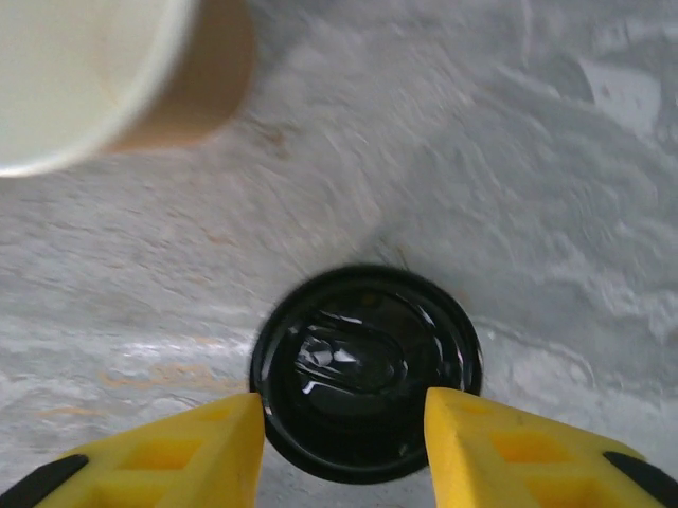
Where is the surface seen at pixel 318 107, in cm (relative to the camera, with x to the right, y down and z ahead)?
(-0.9, -5.8, 16.4)

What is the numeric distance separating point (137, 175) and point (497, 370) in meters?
0.18

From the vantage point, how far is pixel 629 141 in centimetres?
15.8

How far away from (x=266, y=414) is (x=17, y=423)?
0.14 m

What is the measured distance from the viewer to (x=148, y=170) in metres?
0.17

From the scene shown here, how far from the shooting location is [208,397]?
0.19 metres

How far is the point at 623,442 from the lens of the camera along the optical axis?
18.1 centimetres

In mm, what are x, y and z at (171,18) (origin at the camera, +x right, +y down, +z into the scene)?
(-31, -43, 75)

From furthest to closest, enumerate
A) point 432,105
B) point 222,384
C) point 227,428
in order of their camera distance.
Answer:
1. point 222,384
2. point 432,105
3. point 227,428

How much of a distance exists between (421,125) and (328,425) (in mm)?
128

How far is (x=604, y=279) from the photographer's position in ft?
0.55

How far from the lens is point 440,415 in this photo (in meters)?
0.08

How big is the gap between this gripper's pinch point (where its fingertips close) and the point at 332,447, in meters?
0.09

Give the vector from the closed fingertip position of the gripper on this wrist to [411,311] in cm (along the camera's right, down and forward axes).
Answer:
(2.7, -1.3, 6.9)

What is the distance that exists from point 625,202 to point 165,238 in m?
0.19

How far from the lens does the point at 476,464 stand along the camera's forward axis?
0.06 metres

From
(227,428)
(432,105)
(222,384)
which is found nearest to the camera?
(227,428)

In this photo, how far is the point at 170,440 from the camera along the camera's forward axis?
0.234 ft

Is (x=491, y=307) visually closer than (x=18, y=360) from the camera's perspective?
Yes

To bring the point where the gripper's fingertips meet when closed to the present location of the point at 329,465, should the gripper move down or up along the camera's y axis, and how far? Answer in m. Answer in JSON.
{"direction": "down", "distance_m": 0.048}

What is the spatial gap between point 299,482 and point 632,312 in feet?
0.55

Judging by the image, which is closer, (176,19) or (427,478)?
(176,19)

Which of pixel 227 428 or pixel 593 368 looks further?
pixel 593 368

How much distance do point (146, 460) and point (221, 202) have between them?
0.12 metres

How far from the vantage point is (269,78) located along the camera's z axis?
0.16 m

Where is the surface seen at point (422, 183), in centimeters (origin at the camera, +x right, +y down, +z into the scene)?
(3.3, -2.9, 16.7)

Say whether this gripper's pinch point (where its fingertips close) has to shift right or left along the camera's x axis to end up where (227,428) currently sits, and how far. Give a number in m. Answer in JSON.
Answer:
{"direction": "left", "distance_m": 0.021}
